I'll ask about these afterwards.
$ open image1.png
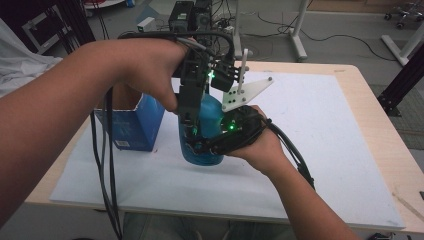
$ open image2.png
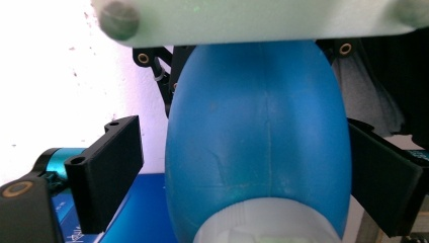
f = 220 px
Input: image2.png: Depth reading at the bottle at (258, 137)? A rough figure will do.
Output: Approx. 6 centimeters.
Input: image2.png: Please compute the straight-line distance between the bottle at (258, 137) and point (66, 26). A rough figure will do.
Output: Approx. 30 centimeters.
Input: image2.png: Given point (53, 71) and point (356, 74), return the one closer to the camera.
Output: Point (53, 71).
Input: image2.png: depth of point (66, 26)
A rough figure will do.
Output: Approx. 26 centimeters.
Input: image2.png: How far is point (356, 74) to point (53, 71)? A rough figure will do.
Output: Approx. 46 centimeters.
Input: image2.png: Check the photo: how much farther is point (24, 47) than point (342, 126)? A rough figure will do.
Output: Approx. 21 centimeters.
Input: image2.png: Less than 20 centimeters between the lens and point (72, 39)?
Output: No.
